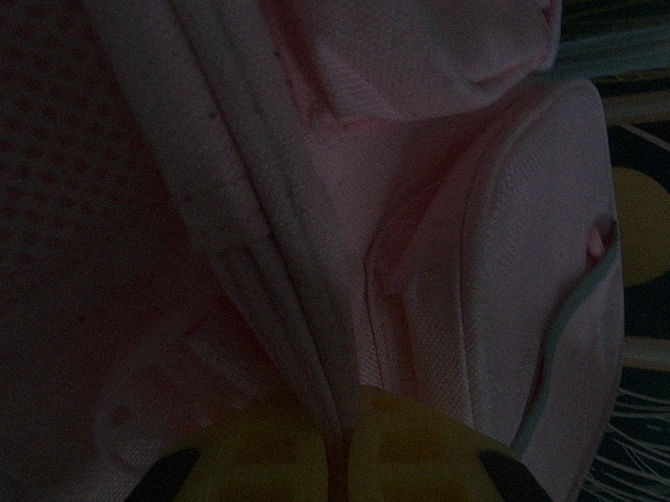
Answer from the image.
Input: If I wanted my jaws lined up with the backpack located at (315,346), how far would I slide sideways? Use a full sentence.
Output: With respect to the gripper tips, the lateral displacement of the backpack located at (315,346) is 0.4 cm to the left.
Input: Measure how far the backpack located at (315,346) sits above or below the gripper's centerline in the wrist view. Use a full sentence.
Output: In tool coordinates, the vertical delta from the gripper's pointing axis to the backpack located at (315,346) is 2.4 cm up.
